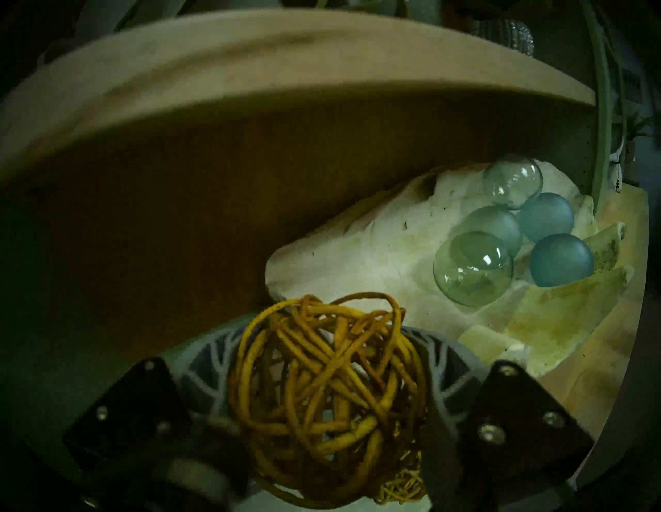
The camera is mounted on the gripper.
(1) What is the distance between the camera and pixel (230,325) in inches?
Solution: ~15.8 inches
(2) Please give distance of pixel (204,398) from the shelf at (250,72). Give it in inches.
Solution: ~4.0 inches
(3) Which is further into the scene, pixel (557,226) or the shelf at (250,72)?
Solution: pixel (557,226)
